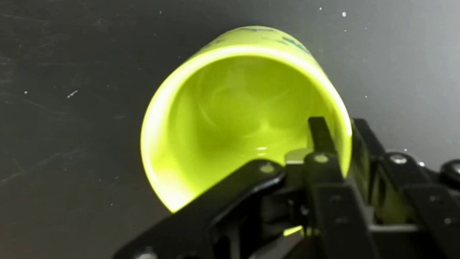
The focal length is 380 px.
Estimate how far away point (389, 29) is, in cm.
23.3
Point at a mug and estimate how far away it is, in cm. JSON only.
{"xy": [243, 95], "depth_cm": 23.2}
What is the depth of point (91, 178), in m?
0.26
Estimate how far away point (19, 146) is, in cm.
25.6
